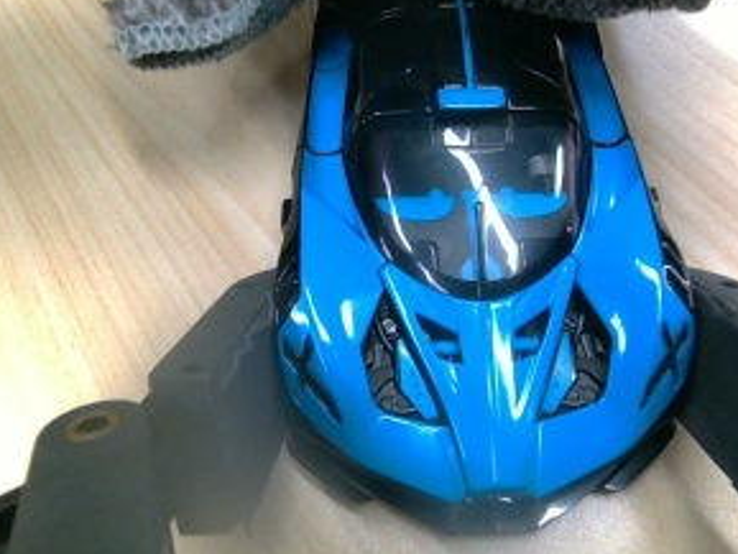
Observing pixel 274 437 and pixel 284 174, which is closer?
pixel 274 437

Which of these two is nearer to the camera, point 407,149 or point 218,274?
point 407,149

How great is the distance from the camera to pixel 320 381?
76 mm

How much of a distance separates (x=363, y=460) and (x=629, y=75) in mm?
124

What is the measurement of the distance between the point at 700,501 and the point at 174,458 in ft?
0.273

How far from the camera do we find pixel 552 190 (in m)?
0.080

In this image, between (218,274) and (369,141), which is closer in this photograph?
(369,141)

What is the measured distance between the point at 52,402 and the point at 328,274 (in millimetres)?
66

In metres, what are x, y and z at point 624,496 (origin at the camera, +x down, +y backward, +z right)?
(0.038, -0.091, 0.044)

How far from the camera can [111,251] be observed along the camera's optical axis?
5.03 inches

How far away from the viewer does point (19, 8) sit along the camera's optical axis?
0.581 feet

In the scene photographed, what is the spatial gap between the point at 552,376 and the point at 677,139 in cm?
8.8

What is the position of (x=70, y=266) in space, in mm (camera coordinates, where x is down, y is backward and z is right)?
(-2, -127, -64)

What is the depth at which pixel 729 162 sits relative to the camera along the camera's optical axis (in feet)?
0.403

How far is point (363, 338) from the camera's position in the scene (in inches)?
3.00

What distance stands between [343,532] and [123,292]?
2.65 inches

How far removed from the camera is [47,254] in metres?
0.129

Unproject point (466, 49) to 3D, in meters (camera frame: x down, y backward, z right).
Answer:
(-0.036, -0.086, 0.015)

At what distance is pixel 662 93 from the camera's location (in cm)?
13.6

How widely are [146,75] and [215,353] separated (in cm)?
11.5

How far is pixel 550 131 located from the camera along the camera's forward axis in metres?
0.082
